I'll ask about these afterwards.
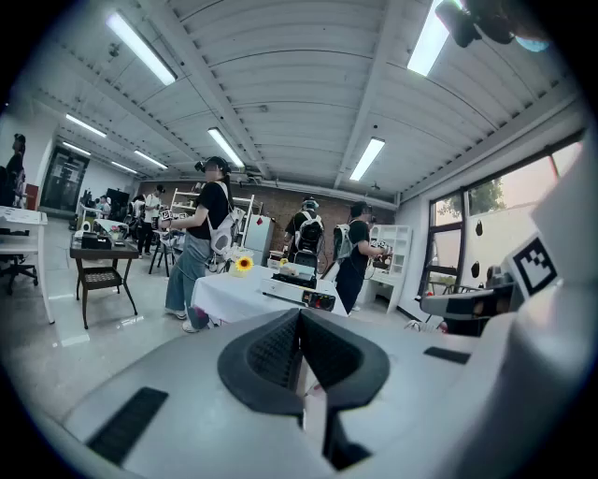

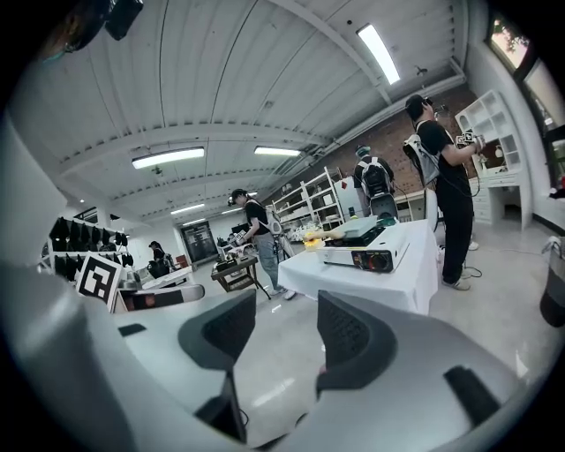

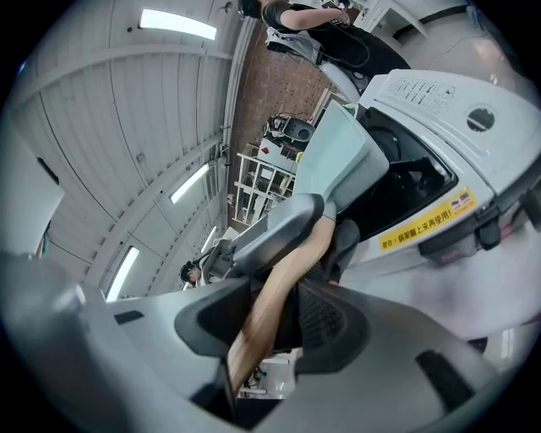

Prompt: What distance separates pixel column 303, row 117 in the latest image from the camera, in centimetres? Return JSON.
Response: {"value_cm": 239}

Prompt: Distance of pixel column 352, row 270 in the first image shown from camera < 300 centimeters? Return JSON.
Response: {"value": true}

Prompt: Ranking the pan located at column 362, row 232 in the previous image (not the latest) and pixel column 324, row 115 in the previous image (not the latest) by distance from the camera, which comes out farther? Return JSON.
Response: {"value": "pixel column 324, row 115 in the previous image (not the latest)"}

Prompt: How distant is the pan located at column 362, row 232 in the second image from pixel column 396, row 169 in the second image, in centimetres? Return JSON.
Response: {"value_cm": 323}

